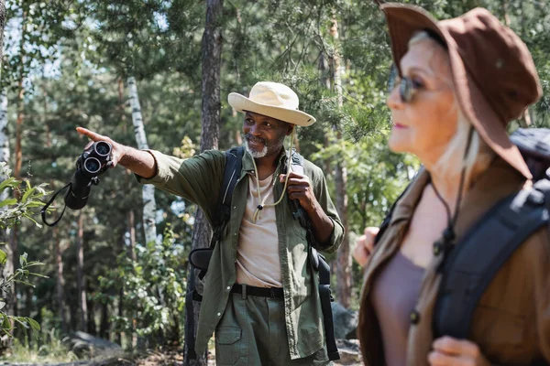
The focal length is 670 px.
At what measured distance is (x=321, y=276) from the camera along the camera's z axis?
3990 millimetres

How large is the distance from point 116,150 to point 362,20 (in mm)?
5638

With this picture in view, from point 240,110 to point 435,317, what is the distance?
2624 millimetres

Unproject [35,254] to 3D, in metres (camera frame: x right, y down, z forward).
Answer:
(-10.25, 3.08, 28.80)

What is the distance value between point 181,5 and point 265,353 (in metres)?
4.36

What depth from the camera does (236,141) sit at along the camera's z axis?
2039 cm

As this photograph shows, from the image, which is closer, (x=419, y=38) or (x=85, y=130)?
(x=419, y=38)

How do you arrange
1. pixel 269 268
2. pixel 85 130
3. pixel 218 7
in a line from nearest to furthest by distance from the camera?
pixel 85 130
pixel 269 268
pixel 218 7

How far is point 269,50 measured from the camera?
26.1ft

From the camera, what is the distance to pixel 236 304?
370cm

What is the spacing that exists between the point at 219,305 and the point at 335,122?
2.51 m

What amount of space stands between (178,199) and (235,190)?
1977cm

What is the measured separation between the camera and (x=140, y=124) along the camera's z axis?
13.0 m

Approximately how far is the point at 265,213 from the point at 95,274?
2676 cm

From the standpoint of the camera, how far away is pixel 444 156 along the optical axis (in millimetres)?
1749

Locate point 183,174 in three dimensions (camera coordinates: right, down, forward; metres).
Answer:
(-0.49, -0.05, 3.65)

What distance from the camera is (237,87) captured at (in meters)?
8.32

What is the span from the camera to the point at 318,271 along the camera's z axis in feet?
13.2

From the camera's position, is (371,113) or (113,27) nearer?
(371,113)

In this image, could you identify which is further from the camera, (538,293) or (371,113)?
(371,113)

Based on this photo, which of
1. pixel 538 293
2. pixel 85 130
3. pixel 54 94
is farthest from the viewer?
pixel 54 94

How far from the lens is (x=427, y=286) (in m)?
1.64

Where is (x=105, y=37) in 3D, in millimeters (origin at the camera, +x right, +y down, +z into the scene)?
(-2076, -1795, 8266)
